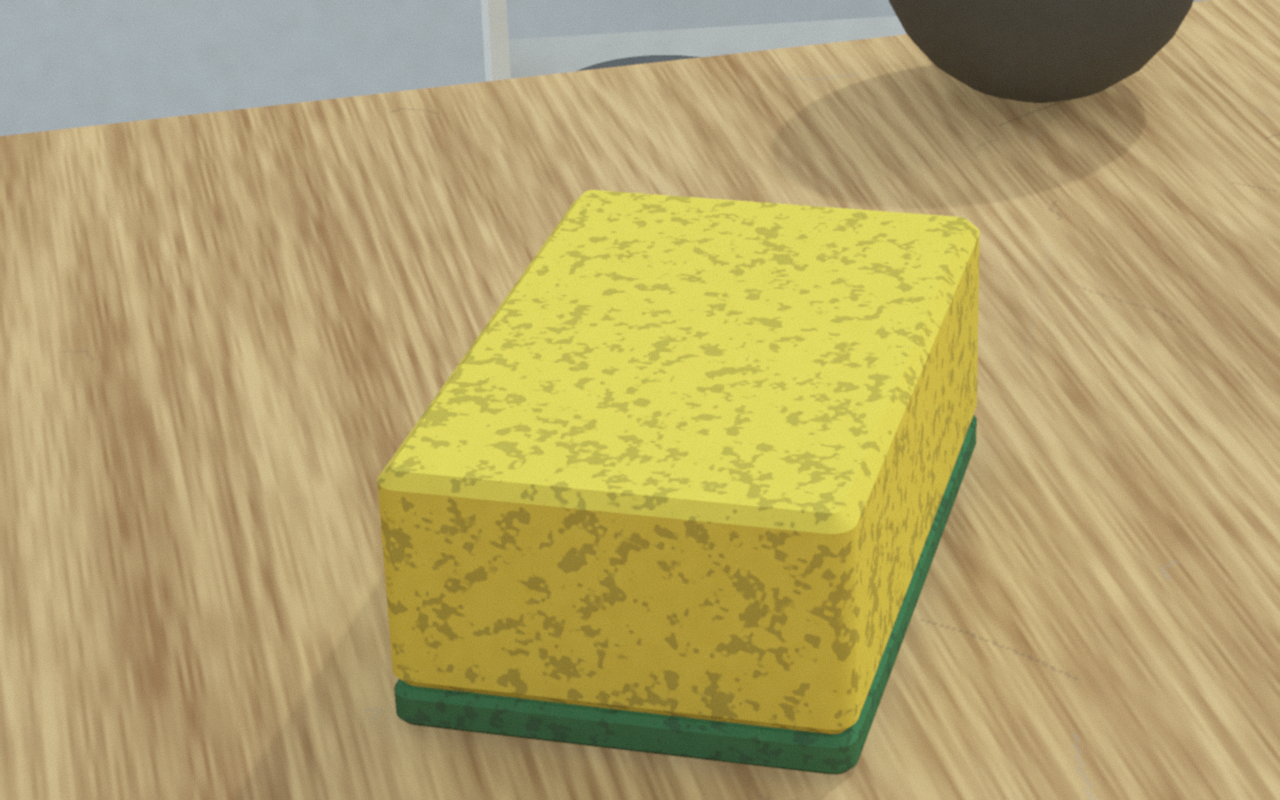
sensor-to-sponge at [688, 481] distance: 0.432 m
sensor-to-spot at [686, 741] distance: 0.443 m
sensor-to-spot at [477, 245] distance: 0.605 m
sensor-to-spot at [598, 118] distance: 0.661 m
